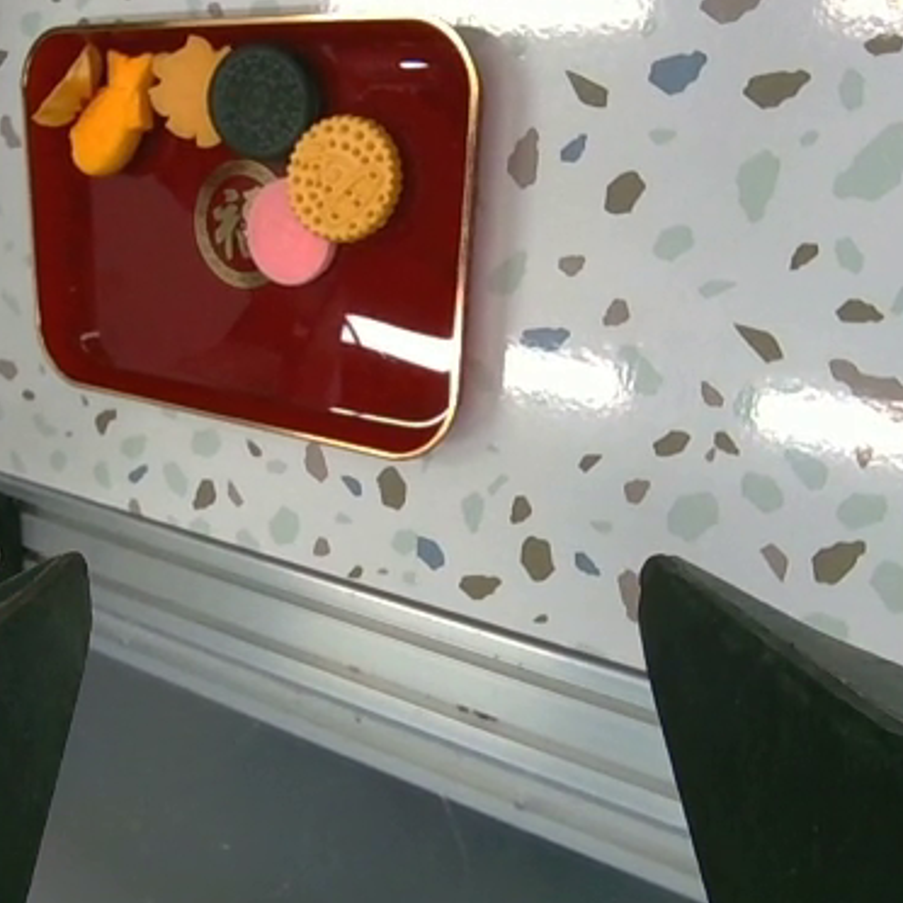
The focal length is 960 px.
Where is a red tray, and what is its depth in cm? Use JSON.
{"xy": [161, 311], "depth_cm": 46.1}
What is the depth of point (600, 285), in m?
0.35
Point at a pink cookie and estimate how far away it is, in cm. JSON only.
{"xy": [290, 253], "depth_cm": 40.2}
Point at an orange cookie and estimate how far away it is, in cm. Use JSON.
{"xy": [343, 168], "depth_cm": 37.0}
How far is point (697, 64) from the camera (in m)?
0.31
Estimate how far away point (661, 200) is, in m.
0.33
